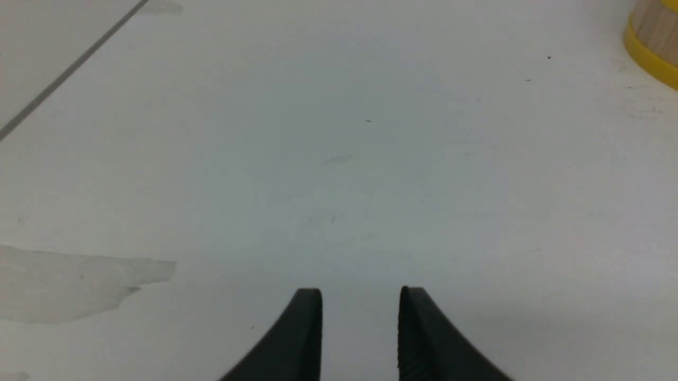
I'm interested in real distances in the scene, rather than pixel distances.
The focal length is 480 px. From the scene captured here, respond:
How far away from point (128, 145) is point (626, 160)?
0.346 metres

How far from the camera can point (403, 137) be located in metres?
0.345

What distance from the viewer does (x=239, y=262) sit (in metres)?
0.268

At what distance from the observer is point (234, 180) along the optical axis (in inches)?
12.44

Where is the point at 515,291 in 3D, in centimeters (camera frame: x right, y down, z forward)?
(9.0, 5.0, 24.9)

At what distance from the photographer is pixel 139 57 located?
1.444 ft

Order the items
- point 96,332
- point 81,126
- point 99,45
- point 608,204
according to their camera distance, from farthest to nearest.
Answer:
point 99,45 → point 81,126 → point 608,204 → point 96,332

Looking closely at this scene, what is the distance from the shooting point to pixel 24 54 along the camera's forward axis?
17.59 inches

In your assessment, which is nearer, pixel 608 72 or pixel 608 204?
pixel 608 204

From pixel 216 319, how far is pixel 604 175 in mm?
255

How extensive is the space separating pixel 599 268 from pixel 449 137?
13.3 cm

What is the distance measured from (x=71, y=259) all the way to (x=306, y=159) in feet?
0.505

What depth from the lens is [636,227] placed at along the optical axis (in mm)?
280

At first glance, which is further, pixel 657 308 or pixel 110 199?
pixel 110 199

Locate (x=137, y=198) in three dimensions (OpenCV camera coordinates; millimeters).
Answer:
(-131, 1, 307)

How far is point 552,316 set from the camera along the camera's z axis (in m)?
0.238

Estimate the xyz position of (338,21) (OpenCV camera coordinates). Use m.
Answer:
(-0.004, -0.177, 0.484)

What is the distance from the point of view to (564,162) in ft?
1.057

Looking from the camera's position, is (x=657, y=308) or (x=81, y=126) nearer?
(x=657, y=308)

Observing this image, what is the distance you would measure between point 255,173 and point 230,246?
63mm

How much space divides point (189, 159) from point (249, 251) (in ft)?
0.324

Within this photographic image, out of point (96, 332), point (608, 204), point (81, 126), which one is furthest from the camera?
point (81, 126)

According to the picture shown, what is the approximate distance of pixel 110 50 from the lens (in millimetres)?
454
